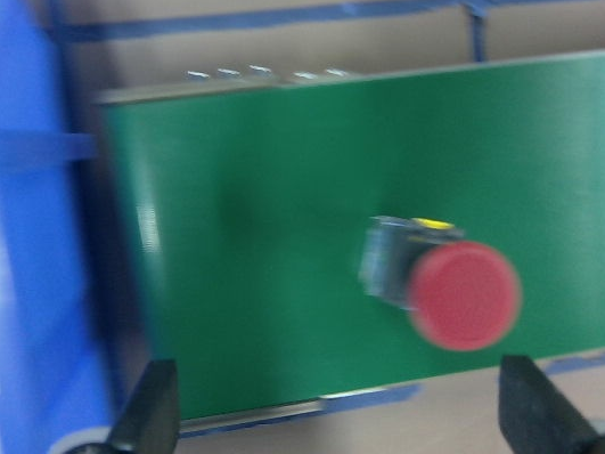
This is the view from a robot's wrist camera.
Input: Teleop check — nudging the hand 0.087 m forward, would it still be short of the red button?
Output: No
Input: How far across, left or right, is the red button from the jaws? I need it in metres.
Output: Right by 0.056 m
